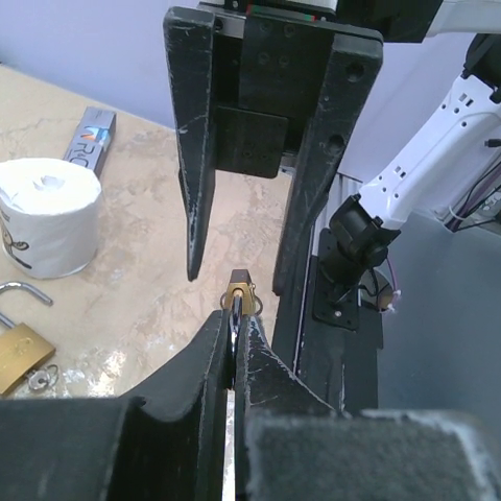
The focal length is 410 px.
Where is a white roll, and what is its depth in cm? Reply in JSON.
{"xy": [47, 214], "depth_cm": 43.4}
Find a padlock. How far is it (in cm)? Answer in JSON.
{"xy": [241, 287], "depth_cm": 17.0}
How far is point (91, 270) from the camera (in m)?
0.533
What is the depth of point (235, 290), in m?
0.170
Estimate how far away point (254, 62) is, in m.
0.185
